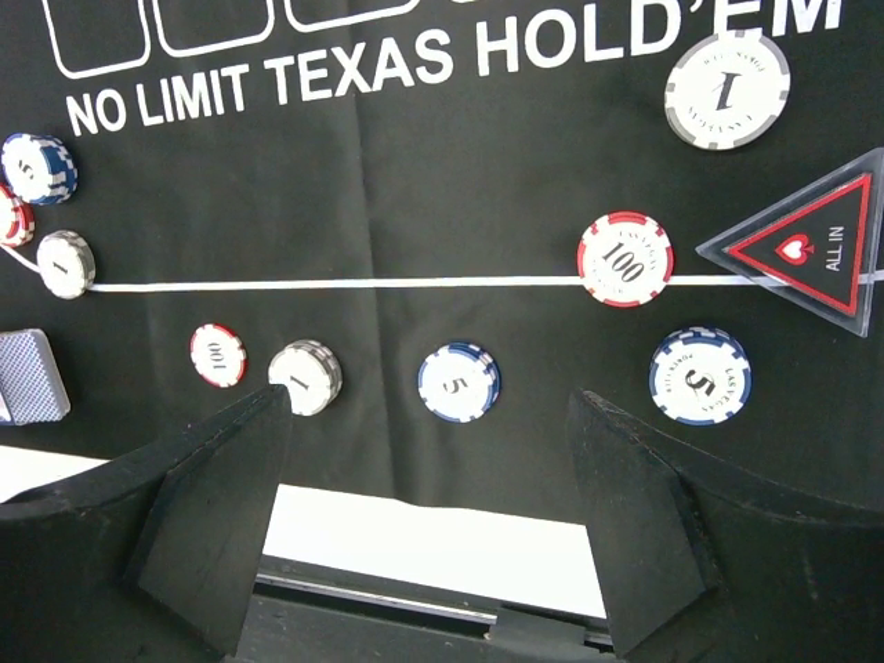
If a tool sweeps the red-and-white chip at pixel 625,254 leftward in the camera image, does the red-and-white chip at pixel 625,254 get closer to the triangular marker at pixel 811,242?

No

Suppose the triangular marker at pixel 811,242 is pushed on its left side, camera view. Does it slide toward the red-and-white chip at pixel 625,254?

No

